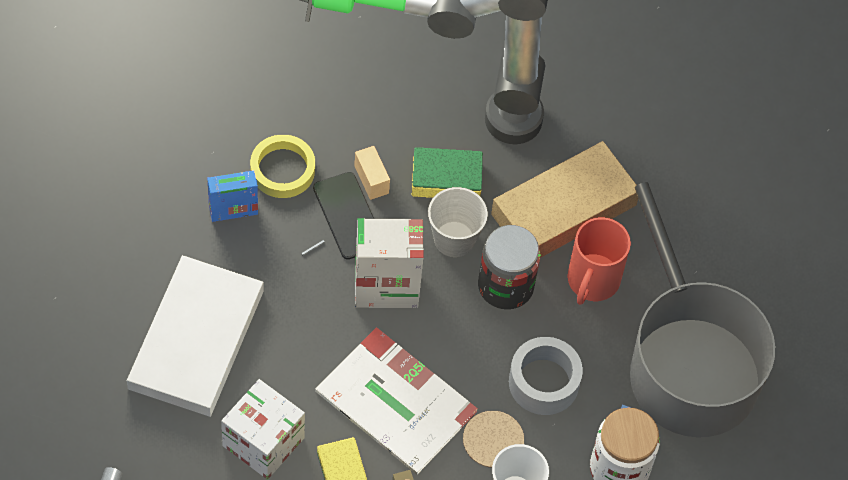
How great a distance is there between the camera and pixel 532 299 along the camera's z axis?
362.6 centimetres

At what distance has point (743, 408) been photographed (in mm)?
3480

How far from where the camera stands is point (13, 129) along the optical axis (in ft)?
12.213

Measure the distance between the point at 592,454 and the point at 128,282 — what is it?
2.435 ft

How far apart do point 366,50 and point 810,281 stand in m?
0.789

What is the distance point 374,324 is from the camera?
359.3 centimetres

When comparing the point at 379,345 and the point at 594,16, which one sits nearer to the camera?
the point at 379,345

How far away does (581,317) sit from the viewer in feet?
11.863

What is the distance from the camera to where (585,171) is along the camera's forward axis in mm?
3681

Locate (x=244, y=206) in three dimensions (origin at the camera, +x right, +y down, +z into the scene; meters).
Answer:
(-0.272, -0.051, 3.641)

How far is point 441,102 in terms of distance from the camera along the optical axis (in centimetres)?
378.5

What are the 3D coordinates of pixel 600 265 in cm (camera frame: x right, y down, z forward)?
(25.9, 3.7, 353.0)

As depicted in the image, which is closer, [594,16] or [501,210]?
[501,210]

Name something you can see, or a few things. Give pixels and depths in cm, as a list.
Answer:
- pot (697, 348): 359.6 cm
- box (568, 197): 365.8 cm

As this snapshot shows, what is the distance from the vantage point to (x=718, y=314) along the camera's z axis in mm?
3589

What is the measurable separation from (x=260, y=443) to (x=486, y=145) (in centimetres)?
65.2

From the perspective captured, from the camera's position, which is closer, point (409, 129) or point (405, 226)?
point (405, 226)

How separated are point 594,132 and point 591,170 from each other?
110 mm
